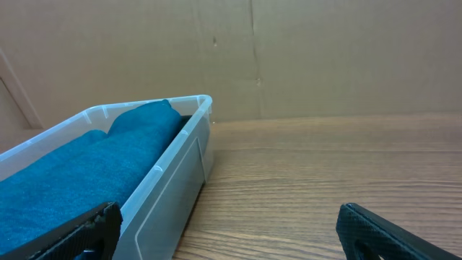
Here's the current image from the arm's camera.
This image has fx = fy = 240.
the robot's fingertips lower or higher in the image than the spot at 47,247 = higher
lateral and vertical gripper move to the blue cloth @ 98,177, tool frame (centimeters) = left 14, down 8
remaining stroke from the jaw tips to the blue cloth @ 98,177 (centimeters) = 13
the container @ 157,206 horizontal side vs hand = left
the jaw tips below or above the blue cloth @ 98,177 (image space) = below
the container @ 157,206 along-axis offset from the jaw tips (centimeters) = 12
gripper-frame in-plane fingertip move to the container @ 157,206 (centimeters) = left 8, down 11
